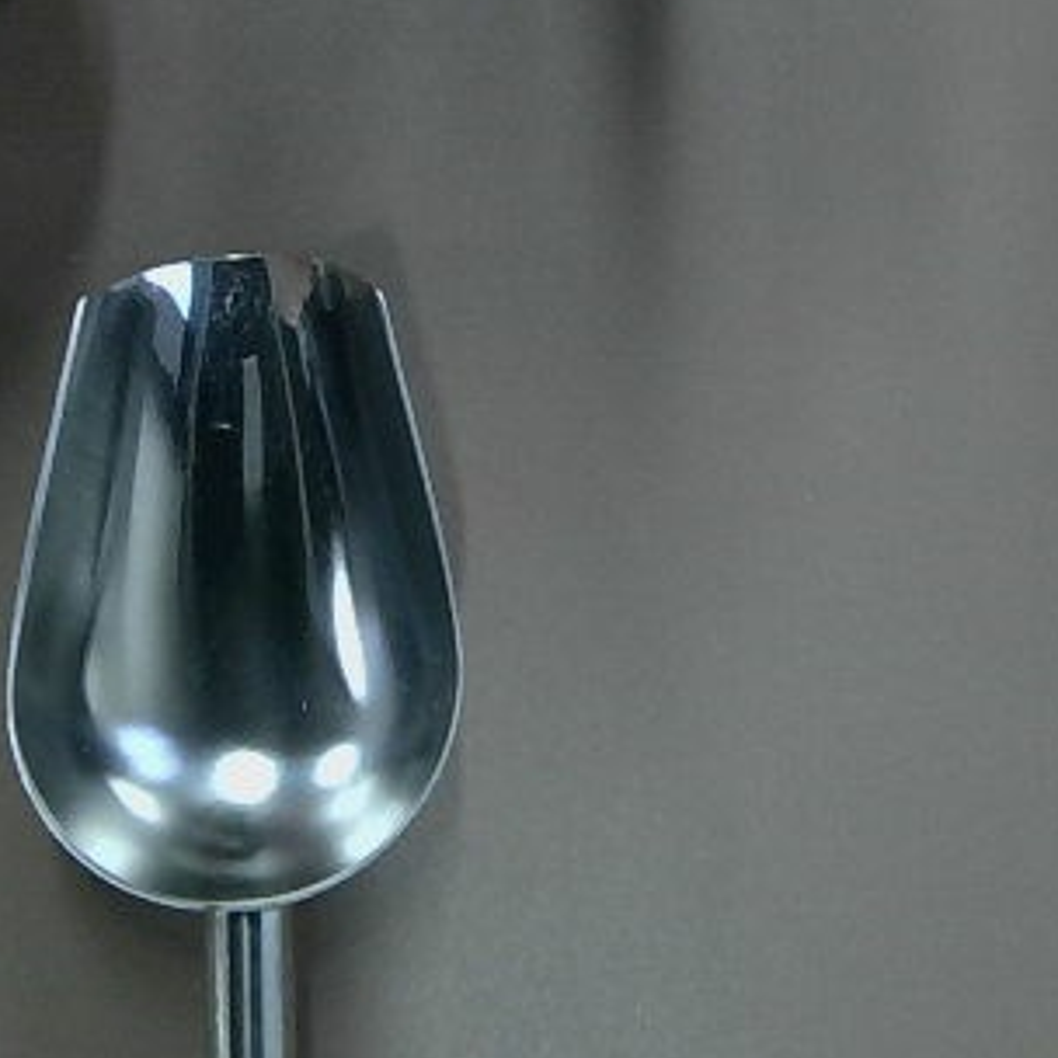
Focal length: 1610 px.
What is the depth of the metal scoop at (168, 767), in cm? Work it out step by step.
Actual size ≈ 9.2 cm
Endpoints: (19, 767), (443, 767)
Size in the image = 443 - 19 = 424 px
Depth = focal length × actual size / size in the image = 1610 × 9.2 / 424 = 34.9 cm
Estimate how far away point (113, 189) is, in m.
0.391
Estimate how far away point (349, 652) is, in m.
0.366
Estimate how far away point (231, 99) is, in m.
0.392
